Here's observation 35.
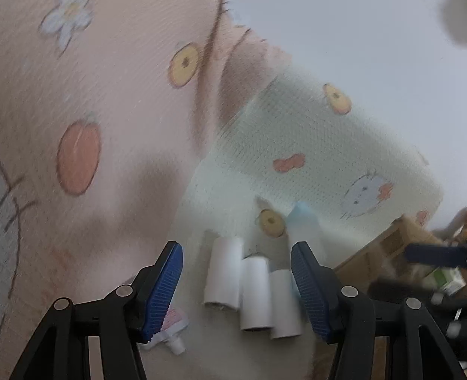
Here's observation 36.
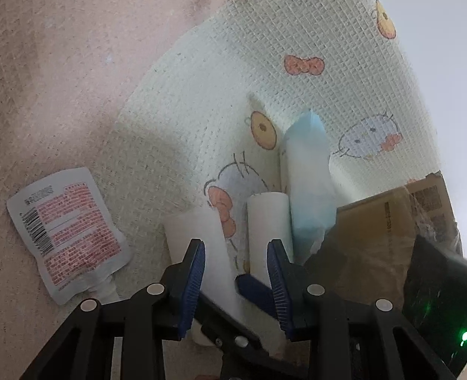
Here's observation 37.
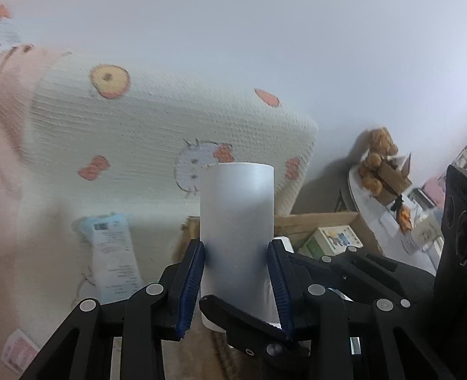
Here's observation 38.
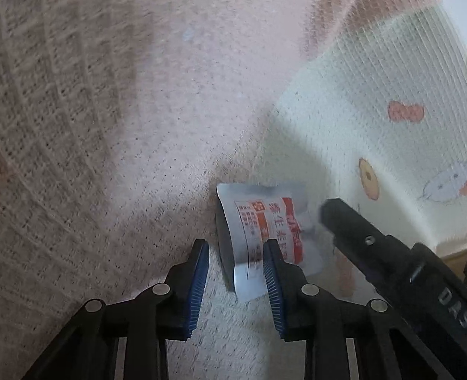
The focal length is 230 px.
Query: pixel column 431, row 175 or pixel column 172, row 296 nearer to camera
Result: pixel column 172, row 296
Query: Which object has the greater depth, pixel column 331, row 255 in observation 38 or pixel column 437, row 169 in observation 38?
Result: pixel column 437, row 169 in observation 38
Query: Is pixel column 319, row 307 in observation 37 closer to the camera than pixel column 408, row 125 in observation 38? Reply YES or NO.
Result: YES
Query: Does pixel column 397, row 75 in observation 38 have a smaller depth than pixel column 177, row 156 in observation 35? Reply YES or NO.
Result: YES
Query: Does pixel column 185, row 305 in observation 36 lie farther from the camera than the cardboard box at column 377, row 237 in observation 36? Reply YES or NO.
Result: NO
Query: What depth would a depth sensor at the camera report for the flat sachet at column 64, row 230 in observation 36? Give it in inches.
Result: 4.4 inches
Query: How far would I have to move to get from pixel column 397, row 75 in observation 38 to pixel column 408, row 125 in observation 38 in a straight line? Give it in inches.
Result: 3.2 inches
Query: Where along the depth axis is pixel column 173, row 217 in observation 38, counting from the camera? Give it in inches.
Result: 4.7 inches
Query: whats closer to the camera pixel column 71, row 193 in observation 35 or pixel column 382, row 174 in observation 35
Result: pixel column 71, row 193 in observation 35
